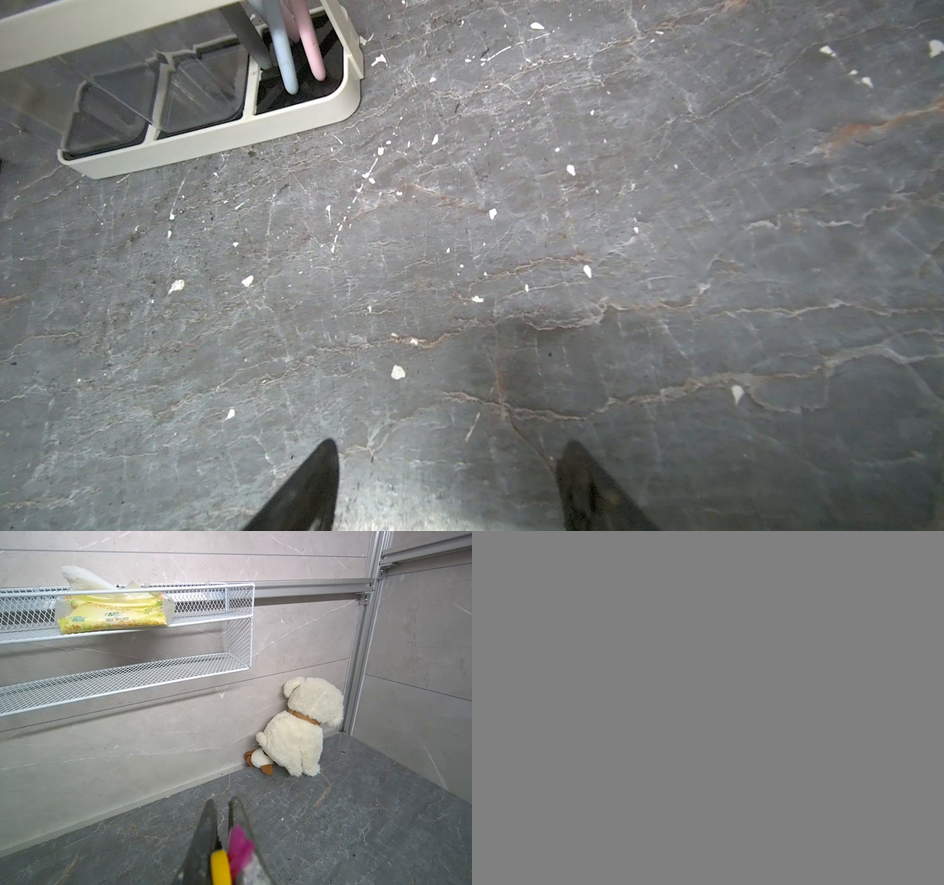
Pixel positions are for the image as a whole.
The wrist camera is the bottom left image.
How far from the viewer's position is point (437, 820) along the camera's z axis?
1.371 feet

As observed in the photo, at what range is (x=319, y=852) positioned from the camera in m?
0.370

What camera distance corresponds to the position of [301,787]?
19.51 inches

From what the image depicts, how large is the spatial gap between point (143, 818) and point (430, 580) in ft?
2.666

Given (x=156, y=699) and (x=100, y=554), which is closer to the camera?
(x=100, y=554)

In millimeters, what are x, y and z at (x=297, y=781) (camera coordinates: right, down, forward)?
(152, 170, 513)

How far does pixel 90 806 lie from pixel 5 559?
0.451 metres

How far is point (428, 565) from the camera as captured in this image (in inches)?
18.29

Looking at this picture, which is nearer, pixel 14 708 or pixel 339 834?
pixel 14 708

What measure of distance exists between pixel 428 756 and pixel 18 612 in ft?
2.957

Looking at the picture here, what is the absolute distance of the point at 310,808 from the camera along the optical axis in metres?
0.447

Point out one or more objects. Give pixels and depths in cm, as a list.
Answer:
- yellow toothbrush [221, 866]: 6.0 cm

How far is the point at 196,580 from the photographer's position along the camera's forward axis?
377mm

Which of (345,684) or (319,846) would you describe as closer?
(319,846)

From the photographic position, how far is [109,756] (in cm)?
42.2

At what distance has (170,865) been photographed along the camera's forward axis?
0.351 meters

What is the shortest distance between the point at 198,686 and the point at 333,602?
419 mm

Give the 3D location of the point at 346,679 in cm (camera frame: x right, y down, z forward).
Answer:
(35.6, -9.0, 66.7)
